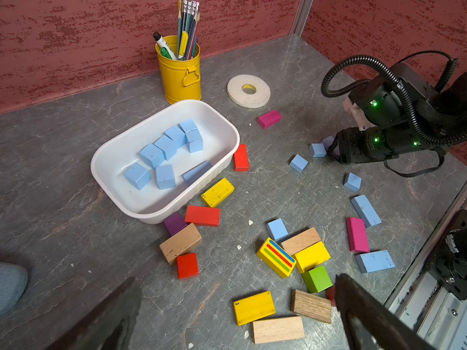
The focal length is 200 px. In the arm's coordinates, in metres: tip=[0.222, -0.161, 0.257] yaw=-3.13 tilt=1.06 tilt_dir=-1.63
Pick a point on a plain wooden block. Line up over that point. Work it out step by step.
Plain wooden block: pixel (276, 330)
Going straight down, the gripper lands at: (216, 303)
Error right in the picture ≈ 0.087 m
Error up in the picture ≈ -0.031 m
Picture right, in the arm's axes = (cos(yaw), sin(yaw)) = (cos(-3.13), sin(-3.13)) = (-1.000, -0.012)
Picture up, in the arm's axes = (-sin(yaw), cos(yaw)) = (0.012, -1.000)
Move = error right * picture right + error up * picture up = 0.087 * (-1.000, -0.012) + (-0.031) * (0.012, -1.000) = (-0.087, 0.030) m
New position = tip + move = (0.222, -0.161) + (-0.087, 0.030) = (0.135, -0.131) m
Distance to move = sqrt((-0.087)^2 + 0.030^2) = 0.092 m
Lined up before the move (within 0.02 m)? 0.092 >= 0.02, so no
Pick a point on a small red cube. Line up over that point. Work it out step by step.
Small red cube: pixel (188, 270)
Going straight down, the gripper lands at: (216, 303)
Error right in the picture ≈ -0.045 m
Error up in the picture ≈ 0.038 m
Picture right, in the arm's axes = (cos(yaw), sin(yaw)) = (cos(-3.13), sin(-3.13)) = (-1.000, -0.012)
Picture up, in the arm's axes = (-sin(yaw), cos(yaw)) = (0.012, -1.000)
Move = error right * picture right + error up * picture up = -0.045 * (-1.000, -0.012) + 0.038 * (0.012, -1.000) = (0.045, -0.037) m
New position = tip + move = (0.222, -0.161) + (0.045, -0.037) = (0.267, -0.198) m
Distance to move = sqrt(0.045^2 + (-0.037)^2) = 0.058 m
Lined up before the move (within 0.02 m)? 0.058 >= 0.02, so no
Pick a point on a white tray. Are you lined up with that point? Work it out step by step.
White tray: pixel (147, 204)
Going straight down, the gripper lands at: (216, 303)
Error right in the picture ≈ -0.134 m
Error up in the picture ≈ 0.143 m
Picture right, in the arm's axes = (cos(yaw), sin(yaw)) = (cos(-3.13), sin(-3.13)) = (-1.000, -0.012)
Picture up, in the arm's axes = (-sin(yaw), cos(yaw)) = (0.012, -1.000)
Move = error right * picture right + error up * picture up = -0.134 * (-1.000, -0.012) + 0.143 * (0.012, -1.000) = (0.136, -0.141) m
New position = tip + move = (0.222, -0.161) + (0.136, -0.141) = (0.358, -0.302) m
Distance to move = sqrt(0.136^2 + (-0.141)^2) = 0.196 m
Lined up (within 0.02 m)? 0.196 >= 0.02, so no
